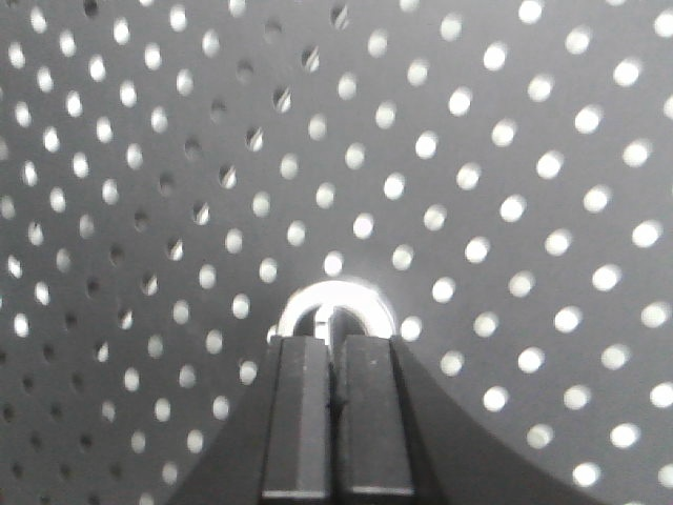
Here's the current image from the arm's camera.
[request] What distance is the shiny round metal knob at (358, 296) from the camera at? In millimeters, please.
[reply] 161 millimeters
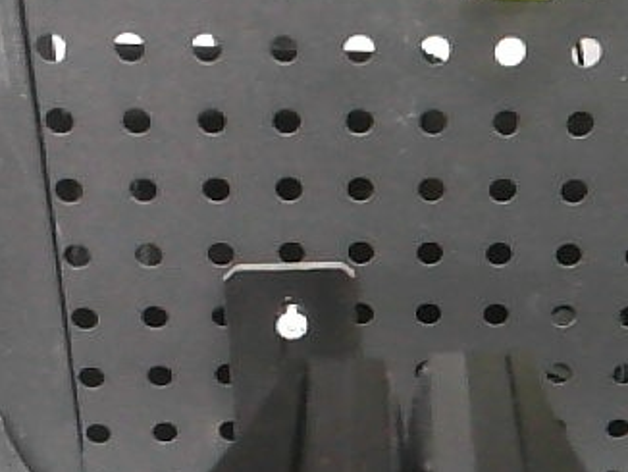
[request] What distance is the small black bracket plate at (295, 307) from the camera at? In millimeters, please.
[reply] 217 millimeters
